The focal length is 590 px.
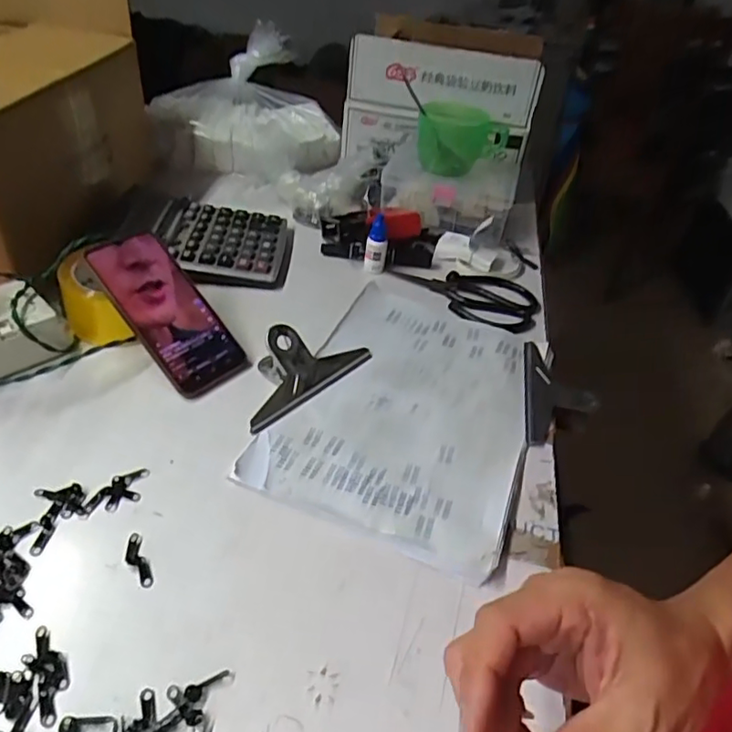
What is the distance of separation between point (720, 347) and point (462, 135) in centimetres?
165.3

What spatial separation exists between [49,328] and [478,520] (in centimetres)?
41.1

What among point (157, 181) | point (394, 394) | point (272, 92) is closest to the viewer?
point (394, 394)

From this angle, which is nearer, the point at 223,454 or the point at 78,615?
the point at 78,615

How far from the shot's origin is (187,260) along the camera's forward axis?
65.9 centimetres

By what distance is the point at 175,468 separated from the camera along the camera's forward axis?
0.470 metres

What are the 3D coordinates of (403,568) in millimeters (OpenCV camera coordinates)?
(27, 142, 414)

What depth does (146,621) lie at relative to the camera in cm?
37.2

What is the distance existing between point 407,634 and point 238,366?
29.0 centimetres

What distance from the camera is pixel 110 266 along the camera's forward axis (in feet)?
1.771

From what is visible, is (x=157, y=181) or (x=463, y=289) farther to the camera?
(x=157, y=181)

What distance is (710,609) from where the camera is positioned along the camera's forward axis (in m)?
0.283

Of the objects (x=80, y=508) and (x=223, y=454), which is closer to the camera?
(x=80, y=508)

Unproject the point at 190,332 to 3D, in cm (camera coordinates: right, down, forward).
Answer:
(-16.3, -3.1, 54.6)

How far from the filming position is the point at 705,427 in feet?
6.408

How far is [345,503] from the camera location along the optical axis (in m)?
0.448

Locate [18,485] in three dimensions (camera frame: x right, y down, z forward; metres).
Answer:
(-0.260, 0.089, 0.441)

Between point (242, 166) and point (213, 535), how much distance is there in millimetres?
600

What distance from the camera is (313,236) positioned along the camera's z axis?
0.781 meters

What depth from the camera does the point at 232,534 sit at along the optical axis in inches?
16.86

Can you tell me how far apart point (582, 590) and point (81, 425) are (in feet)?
1.342

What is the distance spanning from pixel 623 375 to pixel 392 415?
170.4cm

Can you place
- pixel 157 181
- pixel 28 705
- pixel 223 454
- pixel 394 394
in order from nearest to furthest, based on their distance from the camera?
pixel 28 705 → pixel 223 454 → pixel 394 394 → pixel 157 181
